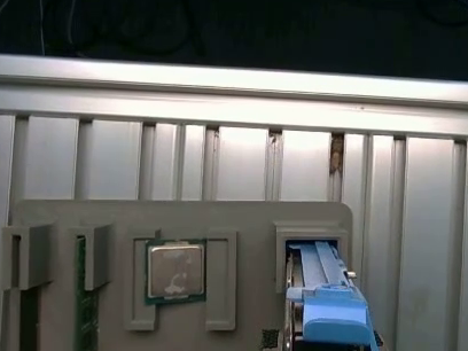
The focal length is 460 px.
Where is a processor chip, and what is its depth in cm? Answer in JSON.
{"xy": [176, 264], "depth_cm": 26.6}
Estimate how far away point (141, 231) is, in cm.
26.6
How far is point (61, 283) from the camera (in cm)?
27.0
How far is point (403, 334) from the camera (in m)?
0.289
